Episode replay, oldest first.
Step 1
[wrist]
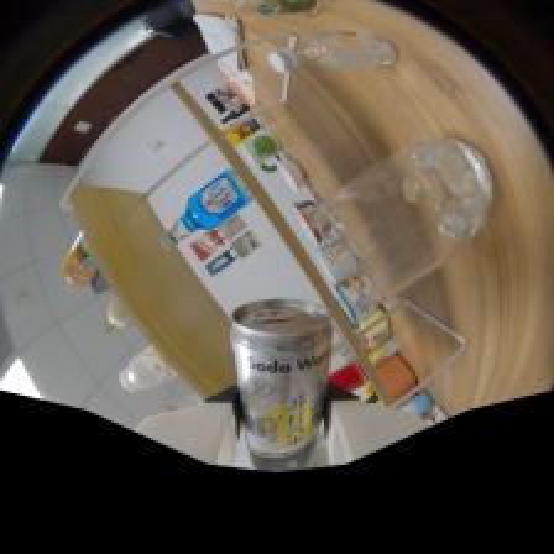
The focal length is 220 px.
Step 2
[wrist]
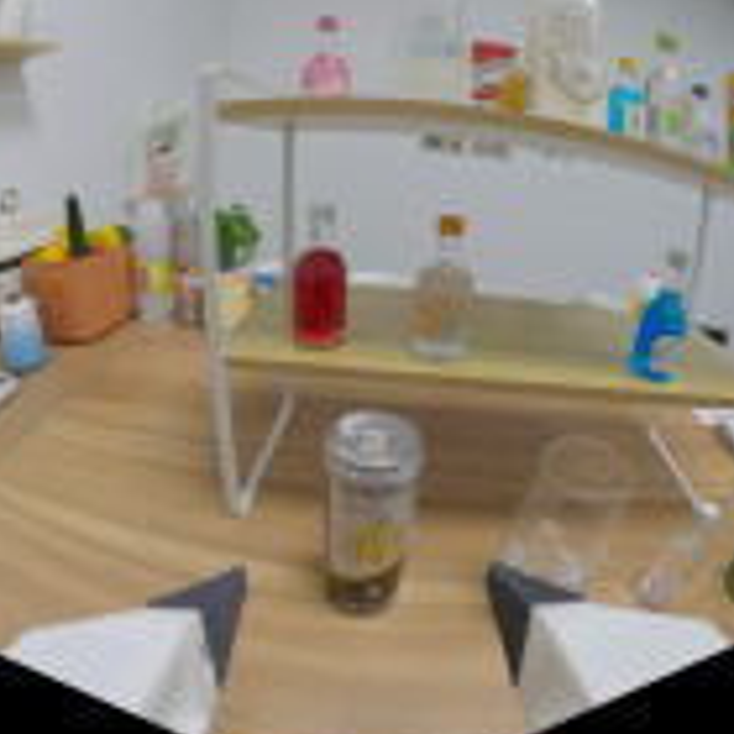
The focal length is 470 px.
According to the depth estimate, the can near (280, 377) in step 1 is 9 cm from the camera.
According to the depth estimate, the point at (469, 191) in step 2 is 193 cm from the camera.
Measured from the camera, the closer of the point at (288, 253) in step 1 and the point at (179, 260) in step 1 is the point at (179, 260) in step 1.
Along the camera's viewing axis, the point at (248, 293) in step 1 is 212 cm out.
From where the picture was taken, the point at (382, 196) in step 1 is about 8 cm away.
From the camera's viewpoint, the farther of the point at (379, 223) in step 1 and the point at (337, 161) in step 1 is the point at (337, 161) in step 1.
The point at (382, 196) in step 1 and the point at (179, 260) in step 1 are 32 cm apart.
